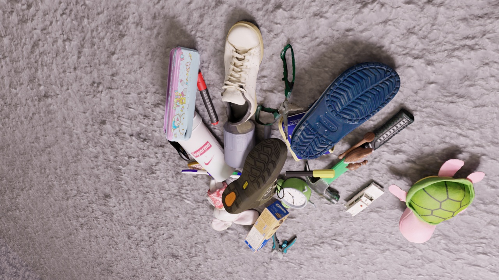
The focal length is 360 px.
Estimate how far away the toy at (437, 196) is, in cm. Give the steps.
Edge pixels: (403, 212), (483, 176)
Real size parallel to the image plane ~ 19.6 cm
Size in pixels = sqrt((483 - 403)**2 + (212 - 176)**2) = 88 px
Depth = focal length * real size / size in pixels = 360 * 19.6 / 88 = 80.2 cm
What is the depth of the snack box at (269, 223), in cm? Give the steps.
Edge pixels: (281, 205), (249, 247)
Real size parallel to the image plane ~ 16.2 cm
Size in pixels = sqrt((281 - 249)**2 + (247 - 205)**2) = 53 px
Depth = focal length * real size / size in pixels = 360 * 16.2 / 53 = 110.0 cm
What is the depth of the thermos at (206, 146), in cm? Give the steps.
Edge pixels: (194, 113), (234, 171)
Real size parallel to the image plane ~ 19.0 cm
Size in pixels = sqrt((234 - 194)**2 + (171 - 113)**2) = 70 px
Depth = focal length * real size / size in pixels = 360 * 19.0 / 70 = 97.7 cm
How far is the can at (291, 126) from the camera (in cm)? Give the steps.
Edge pixels: (293, 114), (324, 154)
Real size parallel to the image plane ~ 11.9 cm
Size in pixels = sqrt((324 - 293)**2 + (154 - 114)**2) = 51 px
Depth = focal length * real size / size in pixels = 360 * 11.9 / 51 = 84.0 cm
